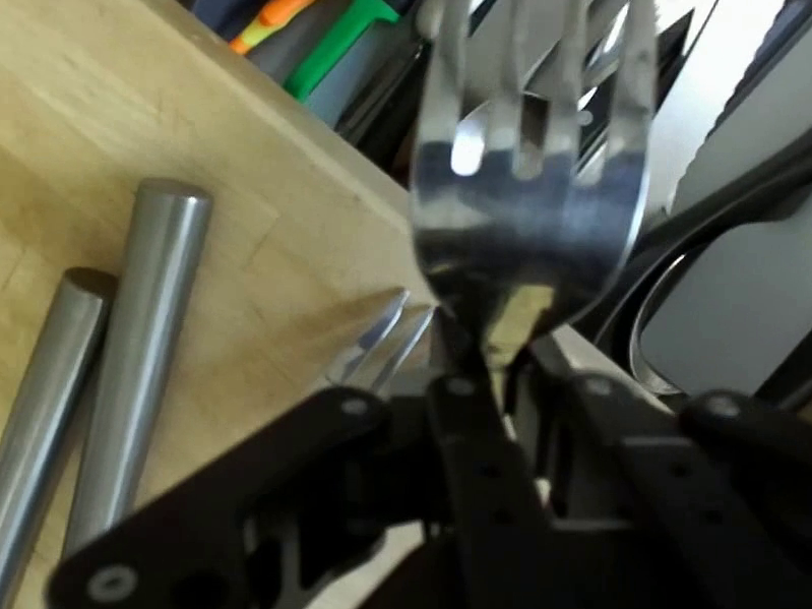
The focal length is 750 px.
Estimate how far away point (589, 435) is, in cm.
11.3
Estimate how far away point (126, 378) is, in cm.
22.9
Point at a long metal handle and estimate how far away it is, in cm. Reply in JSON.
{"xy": [18, 486], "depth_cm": 24.7}
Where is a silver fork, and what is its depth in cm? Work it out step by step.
Location: (524, 215)
Opposite edges: (419, 119), (646, 145)
Size in the image = sqrt((646 - 419)^2 + (145 - 119)^2) = 228 px
Physical size: about 3.8 cm
Depth = focal length * physical size / size in the image = 750 * 3.8 / 228 = 12.5 cm
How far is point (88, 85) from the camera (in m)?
0.231
